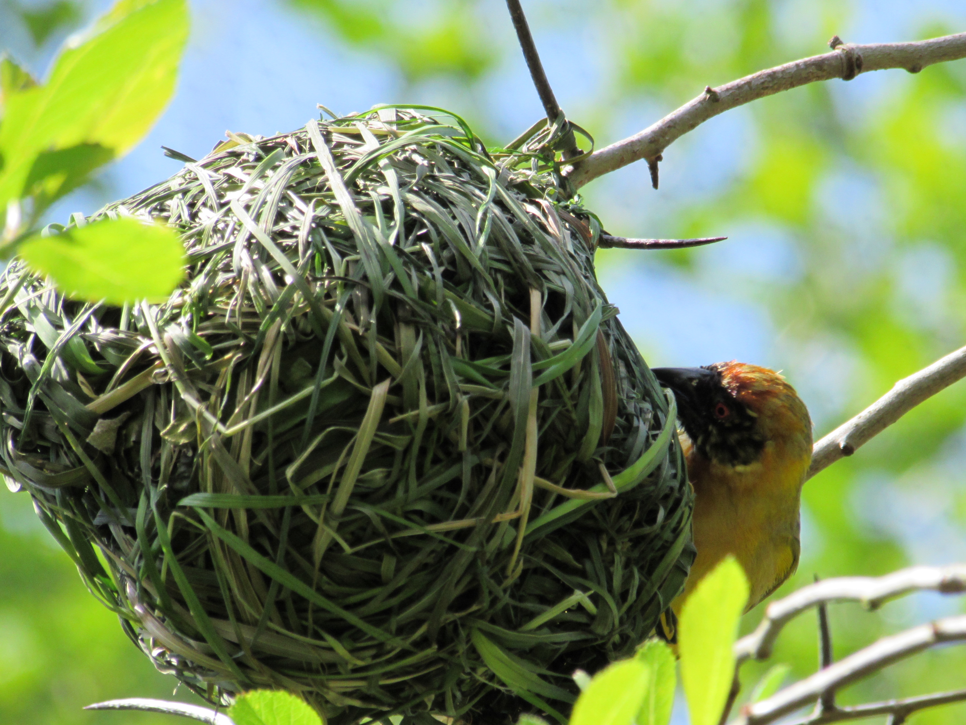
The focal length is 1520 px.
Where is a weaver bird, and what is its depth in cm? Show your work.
Position in the image: (741, 469)
Endpoints: (731, 362), (756, 603)
Apparent size = √((756 - 731)² + (603 - 362)²) = 242 px
Physical size ≈ 5.2 cm
Depth = focal length × physical size / apparent size = 1520 × 5.2 / 242 = 32.7 cm
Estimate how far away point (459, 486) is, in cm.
23.1
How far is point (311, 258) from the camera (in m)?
0.231
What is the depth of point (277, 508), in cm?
22.6
